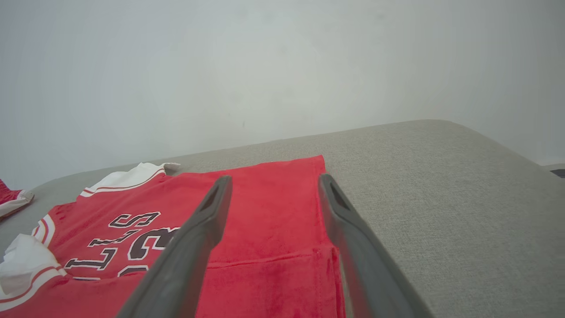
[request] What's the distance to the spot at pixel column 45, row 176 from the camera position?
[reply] Estimated at 748 millimetres.
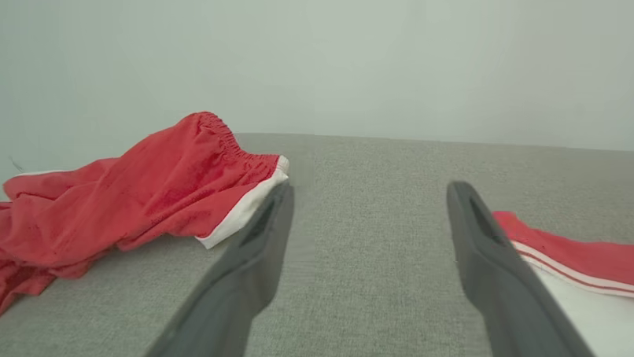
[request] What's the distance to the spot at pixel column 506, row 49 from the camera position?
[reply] Estimated at 522 millimetres.
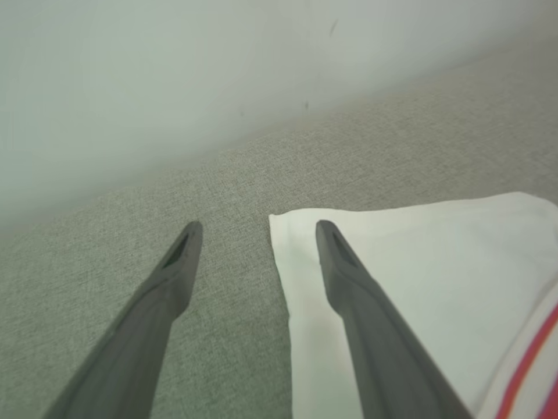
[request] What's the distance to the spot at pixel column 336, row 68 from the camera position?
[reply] Estimated at 357 millimetres.
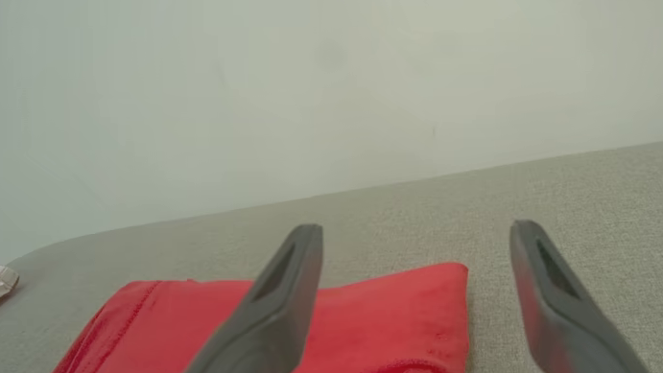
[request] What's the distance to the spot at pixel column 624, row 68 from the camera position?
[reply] Estimated at 504 millimetres.
